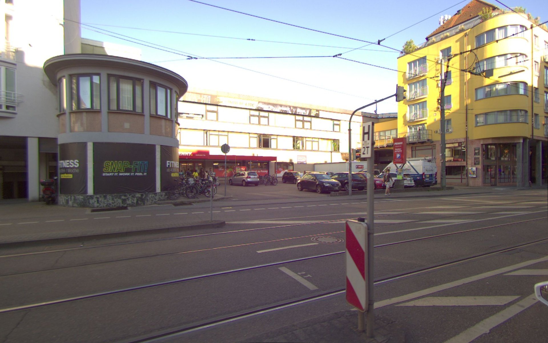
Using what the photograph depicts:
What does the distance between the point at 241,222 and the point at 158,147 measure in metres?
8.19

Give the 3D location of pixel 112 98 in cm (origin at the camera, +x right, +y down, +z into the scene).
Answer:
(-783, -346, 1349)

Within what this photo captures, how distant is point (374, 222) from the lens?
28.4 feet

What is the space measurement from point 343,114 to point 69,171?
38.6 m

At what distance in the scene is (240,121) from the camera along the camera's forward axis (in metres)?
35.9

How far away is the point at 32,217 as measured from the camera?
10948 mm

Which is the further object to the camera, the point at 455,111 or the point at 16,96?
the point at 455,111

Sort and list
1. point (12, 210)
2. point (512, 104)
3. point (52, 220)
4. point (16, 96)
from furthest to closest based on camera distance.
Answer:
point (512, 104)
point (16, 96)
point (12, 210)
point (52, 220)

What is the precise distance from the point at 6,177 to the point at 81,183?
17.1m

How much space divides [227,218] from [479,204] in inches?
421

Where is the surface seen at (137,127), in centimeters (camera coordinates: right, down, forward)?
(-678, -216, 1376)

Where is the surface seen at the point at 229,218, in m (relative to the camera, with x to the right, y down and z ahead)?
(-1.63, 1.49, 9.79)

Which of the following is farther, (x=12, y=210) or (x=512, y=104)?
(x=512, y=104)

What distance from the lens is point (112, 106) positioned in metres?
13.5

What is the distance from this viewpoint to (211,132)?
3399cm

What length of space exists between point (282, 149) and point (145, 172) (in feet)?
85.8

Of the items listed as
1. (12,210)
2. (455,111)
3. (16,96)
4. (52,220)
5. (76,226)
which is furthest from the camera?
(455,111)

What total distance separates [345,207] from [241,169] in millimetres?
22405

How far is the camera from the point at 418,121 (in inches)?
1435

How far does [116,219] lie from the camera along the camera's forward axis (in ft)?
31.4

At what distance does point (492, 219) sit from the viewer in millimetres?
8650

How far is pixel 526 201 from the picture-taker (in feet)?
45.9

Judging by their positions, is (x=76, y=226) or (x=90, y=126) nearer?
(x=76, y=226)
